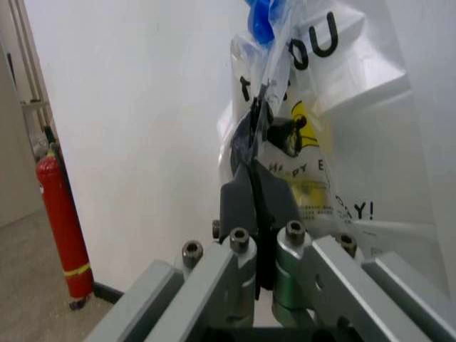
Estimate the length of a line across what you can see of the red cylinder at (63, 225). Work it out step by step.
True size ≈ 10.0 cm
Edges: (52, 229), (78, 222)
Size in the image = √((78 − 52)² + (229 − 222)²) = 27 px
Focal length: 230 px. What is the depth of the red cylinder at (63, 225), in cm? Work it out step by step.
Depth = focal length × true size ÷ size in the image = 230 × 10.0 ÷ 27 = 85.2 cm
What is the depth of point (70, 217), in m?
0.85
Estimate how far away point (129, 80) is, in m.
0.58
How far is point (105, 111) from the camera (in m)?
0.65
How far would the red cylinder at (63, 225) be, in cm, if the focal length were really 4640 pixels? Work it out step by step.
Depth = focal length × true size ÷ size in the image = 4640 × 10.0 ÷ 27 = 1718.5 cm
